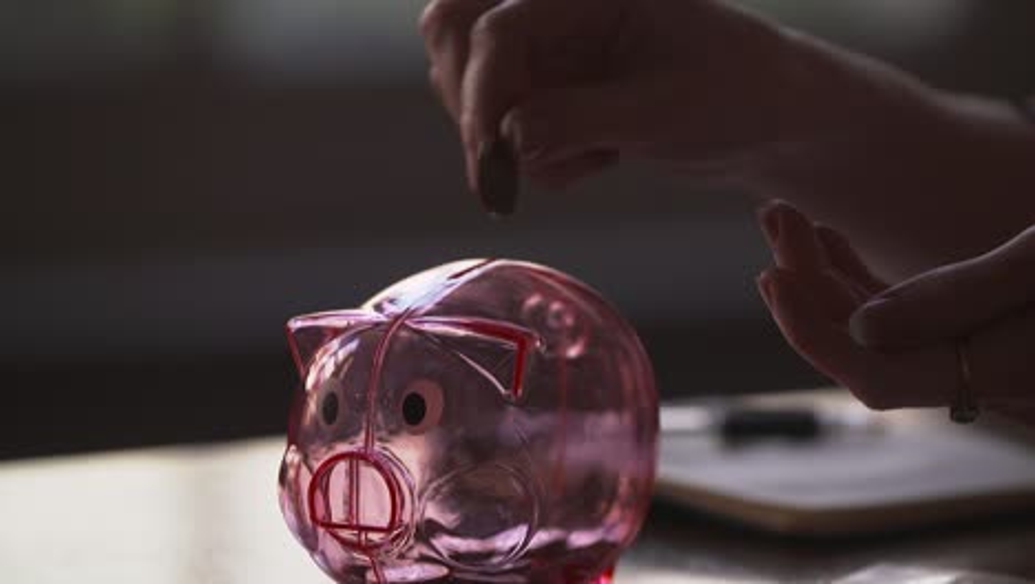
Depth estimate for the coin near column 498, row 178, please. I need it in cm. Answer in JSON. Answer: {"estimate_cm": 79.4}
The piggy bank snout near column 363, row 501 — how wide is it in reality? I need it in cm. Answer in JSON. Answer: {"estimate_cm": 2.8}
Whats the length of the coin near column 498, row 178
I need it in cm. Answer in JSON. Answer: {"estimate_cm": 2.2}
